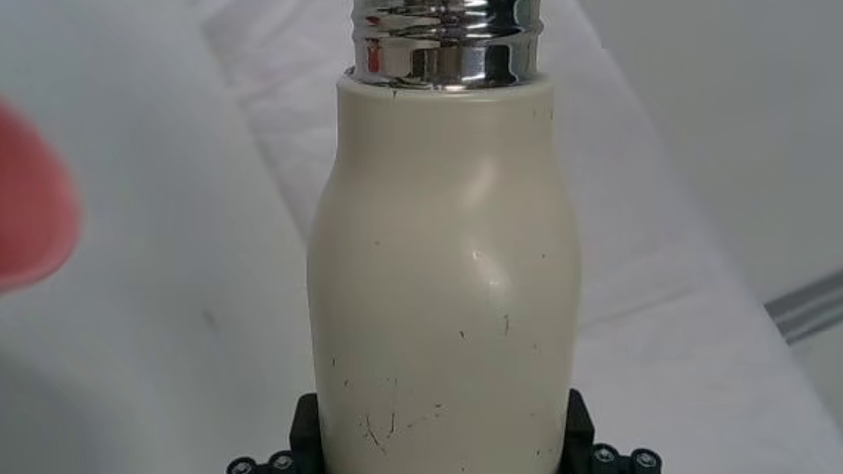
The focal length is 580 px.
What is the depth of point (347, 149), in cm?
12.1
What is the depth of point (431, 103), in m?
0.110
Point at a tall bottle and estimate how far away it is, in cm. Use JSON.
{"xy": [444, 250], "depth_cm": 11.5}
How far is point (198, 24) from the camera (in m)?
0.541
